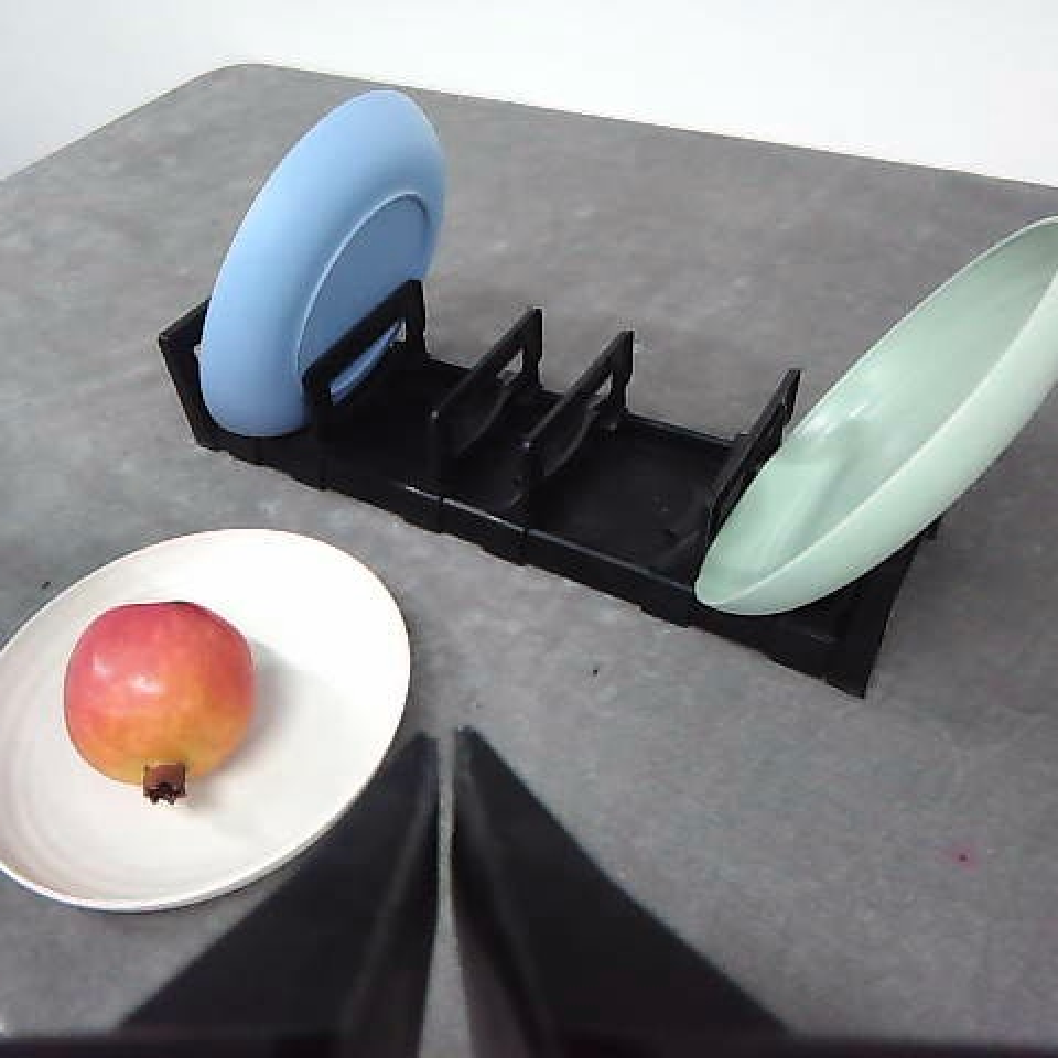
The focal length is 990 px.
viewer distance to the blue plate at (342, 221) = 472mm
